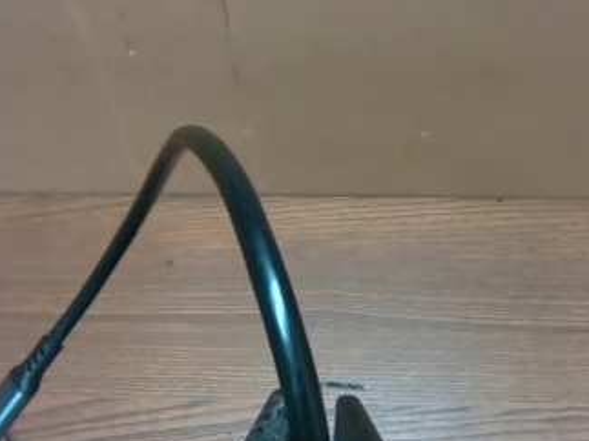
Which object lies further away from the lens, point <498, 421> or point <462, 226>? Point <462, 226>
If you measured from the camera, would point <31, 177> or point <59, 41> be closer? Point <59, 41>
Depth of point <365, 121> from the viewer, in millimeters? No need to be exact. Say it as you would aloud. Six hundred twenty-five millimetres
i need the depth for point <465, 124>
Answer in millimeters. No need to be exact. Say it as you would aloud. Six hundred eighteen millimetres
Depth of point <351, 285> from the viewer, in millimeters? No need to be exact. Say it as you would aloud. Six hundred sixty-four millimetres
